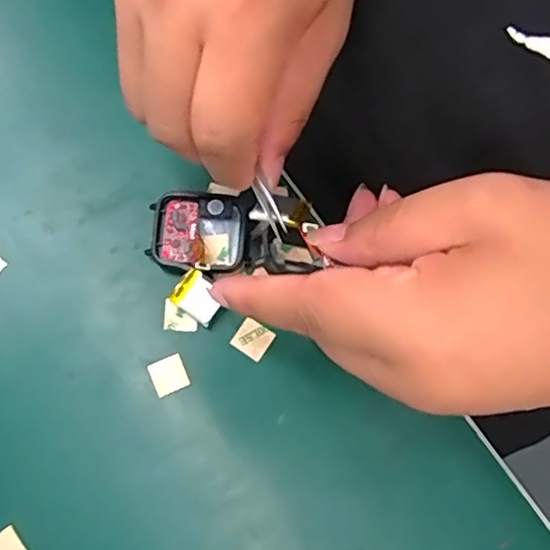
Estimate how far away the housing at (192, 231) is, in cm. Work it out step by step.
Opposite edges: (152, 231), (246, 231)
True size ≈ 4.4 cm
Apparent size = 246 − 152 = 94 px
Focal length ≈ 590 px
Distance = focal length × true size / apparent size = 590 × 4.4 / 94 = 27.6 cm
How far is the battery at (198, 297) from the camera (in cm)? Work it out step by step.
Opposite edges: (178, 282), (217, 311)
True size ≈ 2.2 cm
Apparent size = √((217 − 178)² + (311 − 282)²) = 49 px
Distance = focal length × true size / apparent size = 590 × 2.2 / 49 = 26.5 cm
